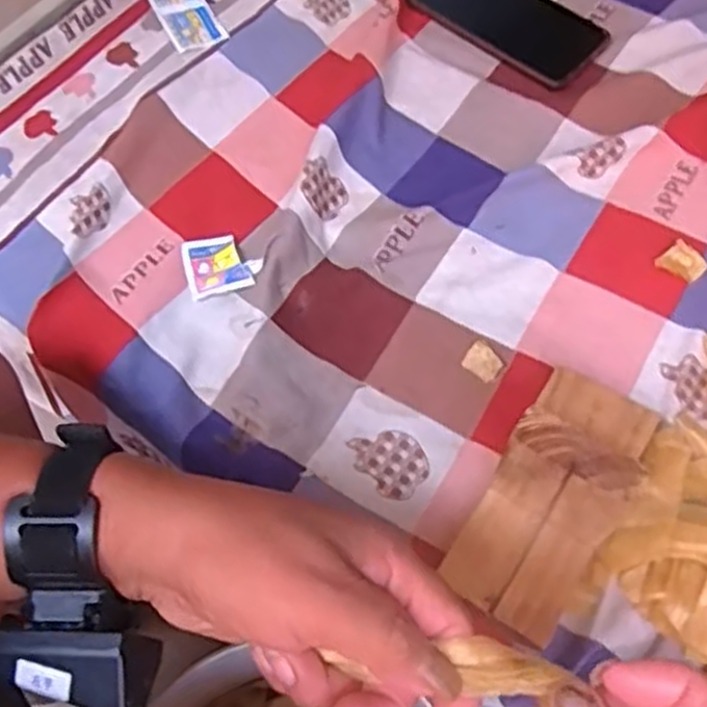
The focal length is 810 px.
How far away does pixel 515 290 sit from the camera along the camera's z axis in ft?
1.873

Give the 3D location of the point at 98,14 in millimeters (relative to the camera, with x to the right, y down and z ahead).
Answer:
(-218, -290, 673)

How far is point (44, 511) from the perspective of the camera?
0.300 m

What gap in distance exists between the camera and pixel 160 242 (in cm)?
58.0

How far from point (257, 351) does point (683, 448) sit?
0.267m

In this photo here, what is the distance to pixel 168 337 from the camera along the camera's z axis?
21.59 inches

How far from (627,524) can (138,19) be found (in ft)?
1.840

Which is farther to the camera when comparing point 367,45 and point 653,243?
point 367,45

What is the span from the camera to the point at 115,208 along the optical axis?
589 mm

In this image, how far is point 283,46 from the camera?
0.683m

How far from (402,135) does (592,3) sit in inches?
8.58

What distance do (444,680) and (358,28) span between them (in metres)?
0.543

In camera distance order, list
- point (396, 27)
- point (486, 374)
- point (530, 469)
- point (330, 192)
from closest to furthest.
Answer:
point (530, 469), point (486, 374), point (330, 192), point (396, 27)

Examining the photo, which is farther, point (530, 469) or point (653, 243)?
point (653, 243)

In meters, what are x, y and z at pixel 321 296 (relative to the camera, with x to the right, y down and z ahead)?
(-0.023, -0.040, 0.562)

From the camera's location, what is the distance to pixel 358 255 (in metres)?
0.584

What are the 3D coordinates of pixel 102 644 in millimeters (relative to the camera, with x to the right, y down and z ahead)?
(-96, 111, 304)

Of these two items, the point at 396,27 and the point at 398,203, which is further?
the point at 396,27

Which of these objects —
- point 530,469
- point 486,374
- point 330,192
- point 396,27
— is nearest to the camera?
point 530,469

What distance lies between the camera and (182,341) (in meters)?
0.549

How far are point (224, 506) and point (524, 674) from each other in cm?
12.7

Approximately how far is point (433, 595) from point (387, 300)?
28.5cm

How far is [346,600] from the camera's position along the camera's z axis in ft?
0.943
